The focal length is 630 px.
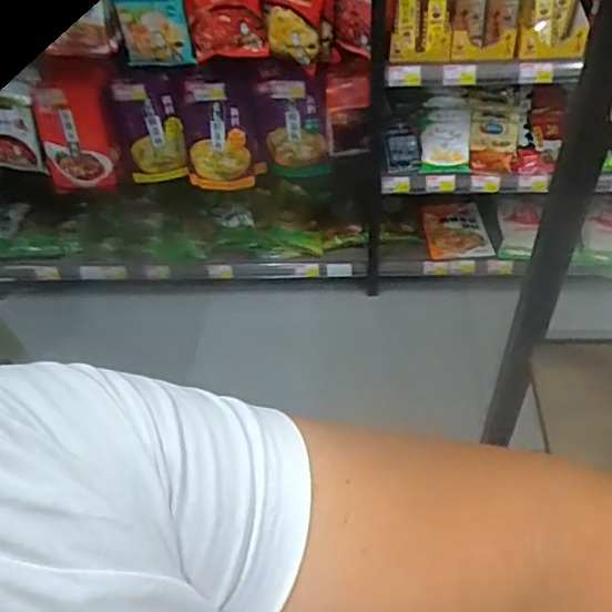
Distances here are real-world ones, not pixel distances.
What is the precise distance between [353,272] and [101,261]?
0.714m

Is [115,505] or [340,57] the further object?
[340,57]

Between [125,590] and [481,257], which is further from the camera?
[481,257]

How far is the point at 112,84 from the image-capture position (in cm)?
131.8

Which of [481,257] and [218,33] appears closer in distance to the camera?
[218,33]

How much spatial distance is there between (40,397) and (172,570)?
6.8 cm

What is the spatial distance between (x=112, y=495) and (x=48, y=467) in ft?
0.065

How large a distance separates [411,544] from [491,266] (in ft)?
5.759

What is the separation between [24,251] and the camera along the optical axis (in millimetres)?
1770

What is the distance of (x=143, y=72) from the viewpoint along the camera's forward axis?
131.8 centimetres

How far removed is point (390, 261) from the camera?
1834 millimetres

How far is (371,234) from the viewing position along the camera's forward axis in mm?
1815

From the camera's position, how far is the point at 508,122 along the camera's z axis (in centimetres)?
167.1

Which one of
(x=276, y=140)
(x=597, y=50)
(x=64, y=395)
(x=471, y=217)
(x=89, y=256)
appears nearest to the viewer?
(x=64, y=395)

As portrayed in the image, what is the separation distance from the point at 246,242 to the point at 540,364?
118.2 cm

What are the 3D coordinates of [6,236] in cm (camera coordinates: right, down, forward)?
(-83.2, -19.2, 174.9)

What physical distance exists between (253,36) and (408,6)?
1.238 ft

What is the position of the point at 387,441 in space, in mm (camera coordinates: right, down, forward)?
(32, 53, 248)

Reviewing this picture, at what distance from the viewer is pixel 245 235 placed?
1781mm

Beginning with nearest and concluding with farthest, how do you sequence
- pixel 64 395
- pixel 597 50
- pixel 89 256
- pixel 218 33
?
pixel 64 395
pixel 597 50
pixel 218 33
pixel 89 256

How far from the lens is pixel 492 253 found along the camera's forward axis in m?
1.881

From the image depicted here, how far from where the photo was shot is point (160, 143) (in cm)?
145.8

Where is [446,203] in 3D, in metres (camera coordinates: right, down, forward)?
(0.446, -0.326, 2.003)
